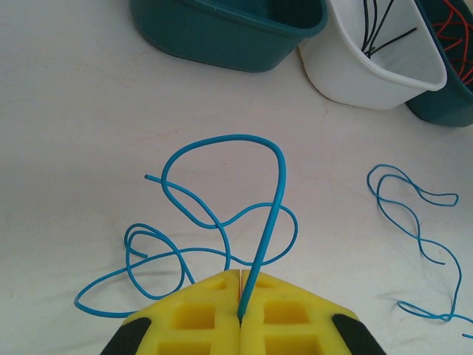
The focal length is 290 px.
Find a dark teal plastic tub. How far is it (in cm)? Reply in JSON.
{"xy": [240, 35], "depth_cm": 21.2}
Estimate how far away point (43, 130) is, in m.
0.172
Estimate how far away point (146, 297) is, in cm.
16.4
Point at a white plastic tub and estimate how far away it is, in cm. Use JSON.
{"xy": [408, 68], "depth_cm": 35.0}
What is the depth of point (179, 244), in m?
0.183
